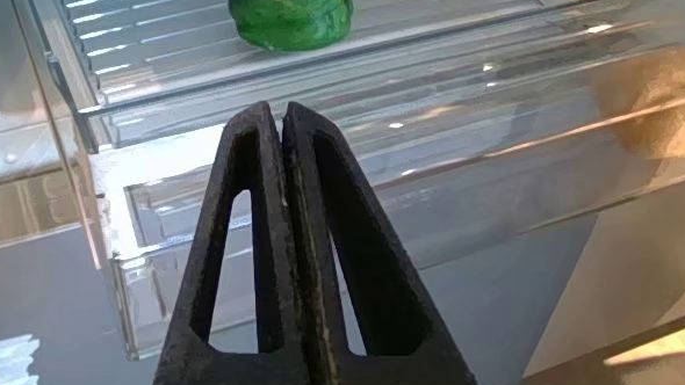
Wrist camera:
Pixel (x=612, y=372) or pixel (x=680, y=219), farther from camera?
pixel (x=612, y=372)
What's nearer the camera in this picture, pixel (x=560, y=375) or pixel (x=103, y=37)?
pixel (x=103, y=37)
Quick one: depth of pixel (x=631, y=70)? Use inches. Leave out the unit.
15.6
